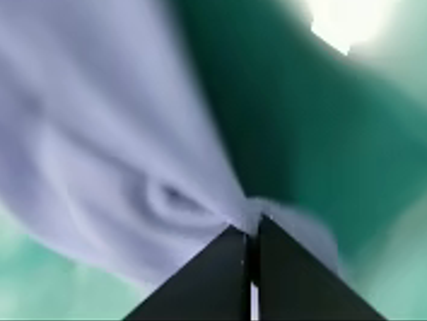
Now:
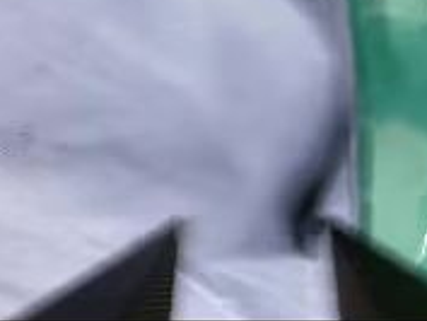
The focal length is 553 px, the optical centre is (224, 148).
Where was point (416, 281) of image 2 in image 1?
on the gripper
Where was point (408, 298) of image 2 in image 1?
on the gripper
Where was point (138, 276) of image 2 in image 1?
on the gripper
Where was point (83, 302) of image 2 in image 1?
on the gripper
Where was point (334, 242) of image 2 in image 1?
on the gripper
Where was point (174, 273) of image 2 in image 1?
on the gripper
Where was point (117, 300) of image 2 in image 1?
on the gripper
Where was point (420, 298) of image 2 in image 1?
on the gripper
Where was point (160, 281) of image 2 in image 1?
on the gripper
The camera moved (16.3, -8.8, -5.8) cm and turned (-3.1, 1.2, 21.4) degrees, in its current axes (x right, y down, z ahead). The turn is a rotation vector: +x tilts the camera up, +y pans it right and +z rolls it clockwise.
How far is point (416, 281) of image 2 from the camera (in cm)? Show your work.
Match in image 1: it moves with the camera, so can't triangulate
Estimated depth: about 12.1 cm
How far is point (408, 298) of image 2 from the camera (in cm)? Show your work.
Match in image 1: it moves with the camera, so can't triangulate
Estimated depth: about 11.2 cm
